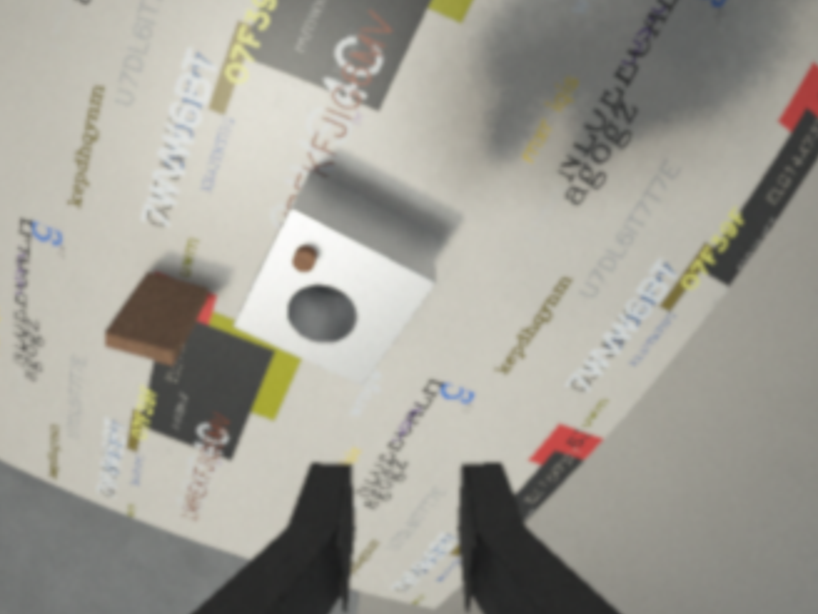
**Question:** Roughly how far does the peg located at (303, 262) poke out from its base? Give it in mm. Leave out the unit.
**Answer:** 6

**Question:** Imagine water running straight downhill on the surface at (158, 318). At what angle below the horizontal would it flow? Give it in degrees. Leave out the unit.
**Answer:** 90

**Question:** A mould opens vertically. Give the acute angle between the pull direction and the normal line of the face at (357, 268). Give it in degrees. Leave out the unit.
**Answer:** 0

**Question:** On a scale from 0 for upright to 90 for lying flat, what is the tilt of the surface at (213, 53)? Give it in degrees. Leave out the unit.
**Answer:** 90

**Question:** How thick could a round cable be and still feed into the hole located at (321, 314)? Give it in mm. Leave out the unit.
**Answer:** 31

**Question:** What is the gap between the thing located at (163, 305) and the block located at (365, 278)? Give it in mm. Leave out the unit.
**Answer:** 27

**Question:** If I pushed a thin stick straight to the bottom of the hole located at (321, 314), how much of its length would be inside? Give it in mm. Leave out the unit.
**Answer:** 39

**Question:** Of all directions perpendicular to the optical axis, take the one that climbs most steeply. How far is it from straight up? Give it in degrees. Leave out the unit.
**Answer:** 57

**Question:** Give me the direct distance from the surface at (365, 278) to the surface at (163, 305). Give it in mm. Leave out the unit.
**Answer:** 105

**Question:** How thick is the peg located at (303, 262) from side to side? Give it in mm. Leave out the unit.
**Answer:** 10

